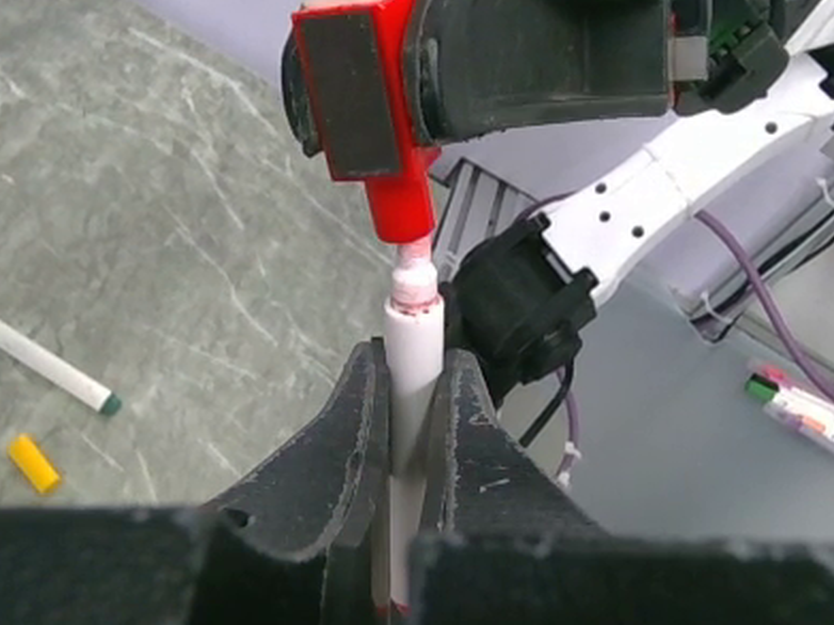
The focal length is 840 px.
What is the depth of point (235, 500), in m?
0.081
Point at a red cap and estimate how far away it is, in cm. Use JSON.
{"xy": [399, 195], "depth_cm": 11.3}
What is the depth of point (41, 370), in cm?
45.3
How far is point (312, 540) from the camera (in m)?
0.067
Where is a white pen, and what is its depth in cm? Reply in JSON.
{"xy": [414, 333], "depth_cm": 12.4}
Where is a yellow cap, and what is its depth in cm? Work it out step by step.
Location: (35, 463)
Opposite edges: (13, 438), (52, 489)
Apparent size = √((52 − 13)² + (489 − 438)²) = 64 px
Actual size ≈ 3.3 cm
Distance = focal length × actual size ÷ apparent size = 840 × 3.3 ÷ 64 = 43.3 cm
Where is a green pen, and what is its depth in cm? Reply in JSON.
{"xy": [15, 350], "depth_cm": 45.1}
